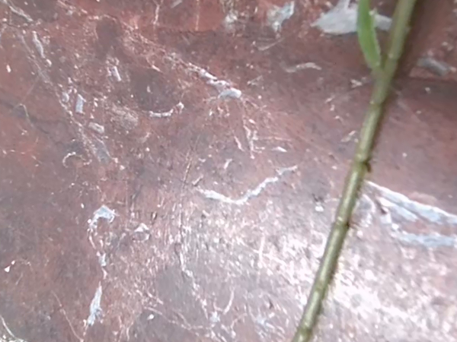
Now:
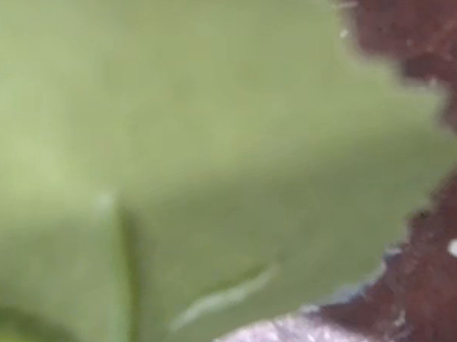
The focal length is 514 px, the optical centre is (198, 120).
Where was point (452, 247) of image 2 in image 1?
out of view
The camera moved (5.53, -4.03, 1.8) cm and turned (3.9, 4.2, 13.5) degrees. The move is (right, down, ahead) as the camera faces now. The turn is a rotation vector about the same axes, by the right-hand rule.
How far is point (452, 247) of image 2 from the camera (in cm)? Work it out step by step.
Same point in image 1: out of view, so can't triangulate
Depth by eye ≈ 9.5 cm
